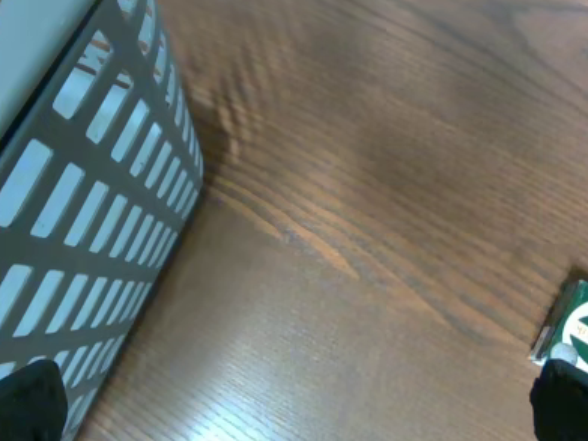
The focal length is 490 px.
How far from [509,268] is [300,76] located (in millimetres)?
220

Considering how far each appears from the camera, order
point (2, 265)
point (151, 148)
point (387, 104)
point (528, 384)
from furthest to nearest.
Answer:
point (387, 104) > point (528, 384) > point (151, 148) > point (2, 265)

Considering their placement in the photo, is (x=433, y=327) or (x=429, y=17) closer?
(x=433, y=327)

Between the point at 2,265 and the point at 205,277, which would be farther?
the point at 205,277

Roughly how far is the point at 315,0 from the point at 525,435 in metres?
0.371

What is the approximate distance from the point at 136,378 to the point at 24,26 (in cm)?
30.0

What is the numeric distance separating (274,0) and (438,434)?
1.191ft

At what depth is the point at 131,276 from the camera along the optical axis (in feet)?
0.917

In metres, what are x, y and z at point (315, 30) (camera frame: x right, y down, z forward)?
(0.017, -0.159, 0.406)

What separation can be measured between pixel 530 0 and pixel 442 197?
18.7cm

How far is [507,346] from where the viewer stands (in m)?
0.347

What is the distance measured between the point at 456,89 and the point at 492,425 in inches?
9.90

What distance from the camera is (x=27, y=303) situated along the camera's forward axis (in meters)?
0.173

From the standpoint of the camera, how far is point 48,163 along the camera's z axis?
14.9 cm

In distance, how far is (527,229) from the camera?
1.189 ft

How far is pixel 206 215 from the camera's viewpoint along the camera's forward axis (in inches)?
14.94

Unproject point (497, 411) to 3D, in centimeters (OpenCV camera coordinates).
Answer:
(14.1, 13.3, 33.8)

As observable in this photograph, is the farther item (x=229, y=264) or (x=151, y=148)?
(x=229, y=264)

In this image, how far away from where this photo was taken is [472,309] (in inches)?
13.91

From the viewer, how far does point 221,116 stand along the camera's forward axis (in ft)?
1.297

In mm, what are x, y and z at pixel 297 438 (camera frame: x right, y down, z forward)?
(2, 153, 343)

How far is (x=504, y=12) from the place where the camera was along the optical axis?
0.399 m

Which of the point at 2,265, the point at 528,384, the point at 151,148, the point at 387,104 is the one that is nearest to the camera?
the point at 2,265
